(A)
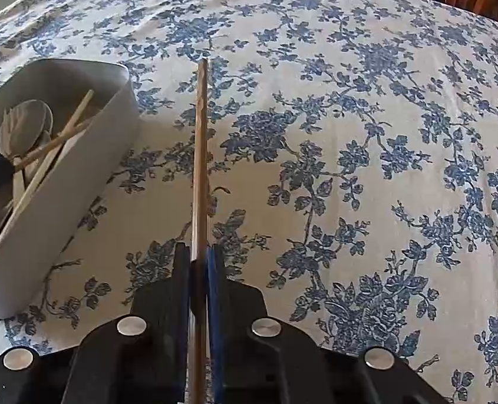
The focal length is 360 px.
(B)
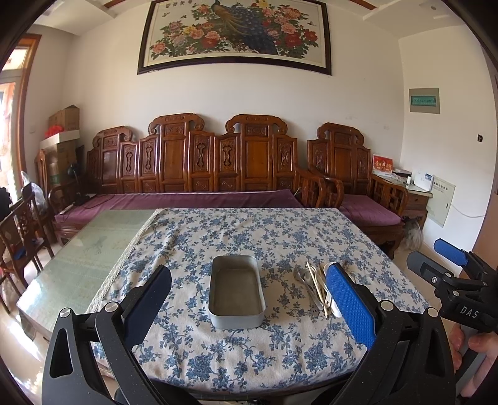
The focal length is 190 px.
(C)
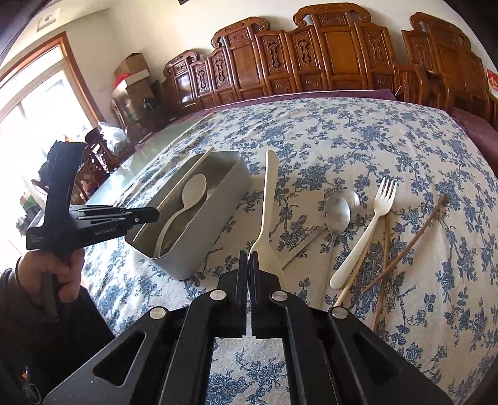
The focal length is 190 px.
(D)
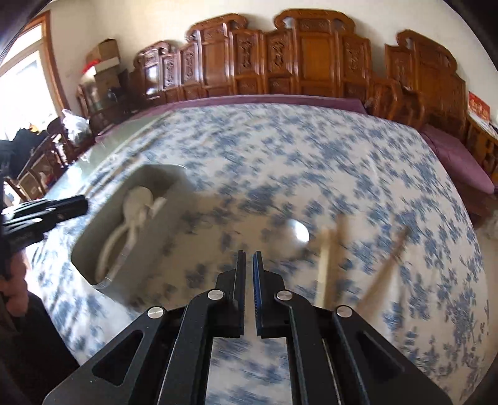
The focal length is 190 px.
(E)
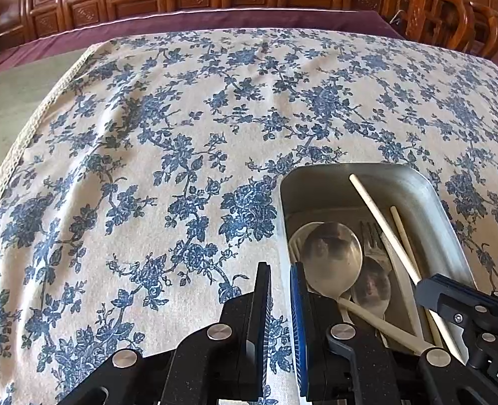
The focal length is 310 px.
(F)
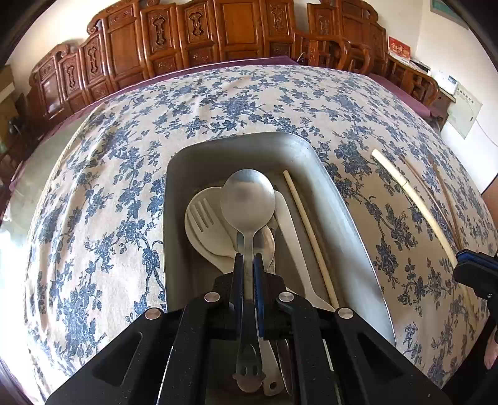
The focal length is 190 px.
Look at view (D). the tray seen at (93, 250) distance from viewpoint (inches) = 8.7
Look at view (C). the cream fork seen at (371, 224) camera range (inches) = 7.2
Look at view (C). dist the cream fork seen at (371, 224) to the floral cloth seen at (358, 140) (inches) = 8.3
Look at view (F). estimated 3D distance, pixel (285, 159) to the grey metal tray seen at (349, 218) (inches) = 3.7
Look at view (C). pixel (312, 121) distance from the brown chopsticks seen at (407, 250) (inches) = 15.1
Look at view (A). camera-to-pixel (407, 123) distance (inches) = 12.0
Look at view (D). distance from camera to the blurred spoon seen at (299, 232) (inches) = 9.0
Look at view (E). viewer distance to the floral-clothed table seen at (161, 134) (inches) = 12.7
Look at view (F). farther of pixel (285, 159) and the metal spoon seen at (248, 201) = pixel (285, 159)
